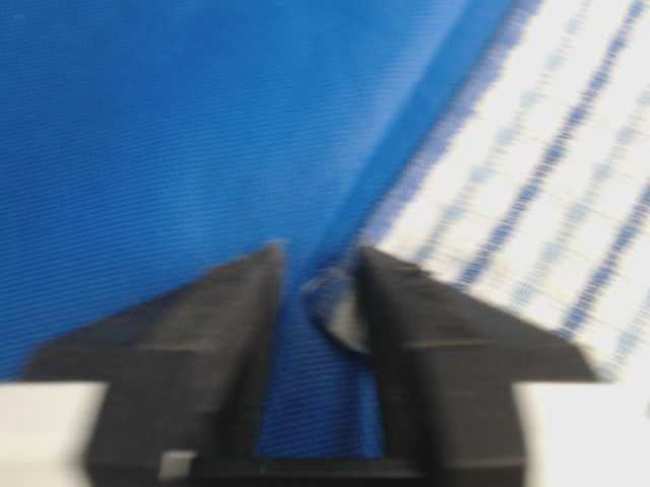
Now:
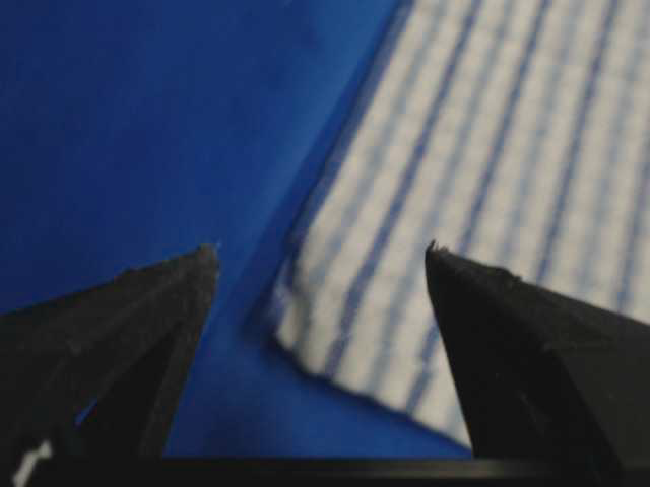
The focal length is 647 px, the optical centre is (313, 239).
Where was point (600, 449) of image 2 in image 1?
on the gripper
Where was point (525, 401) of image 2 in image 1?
on the gripper
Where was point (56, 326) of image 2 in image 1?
on the gripper
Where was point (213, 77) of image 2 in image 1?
out of view
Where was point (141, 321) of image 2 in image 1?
on the gripper
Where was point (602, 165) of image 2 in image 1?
out of view
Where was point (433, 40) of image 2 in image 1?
out of view
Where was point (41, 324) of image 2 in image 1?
on the gripper
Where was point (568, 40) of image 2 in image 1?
out of view
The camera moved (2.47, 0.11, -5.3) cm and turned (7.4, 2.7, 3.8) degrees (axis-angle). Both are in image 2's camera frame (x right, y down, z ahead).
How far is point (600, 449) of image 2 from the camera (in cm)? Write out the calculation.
Same point in image 1: it moves with the camera, so can't triangulate
Estimated depth ≈ 8.6 cm
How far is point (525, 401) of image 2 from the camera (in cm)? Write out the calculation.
Same point in image 1: it moves with the camera, so can't triangulate
Estimated depth ≈ 12.8 cm
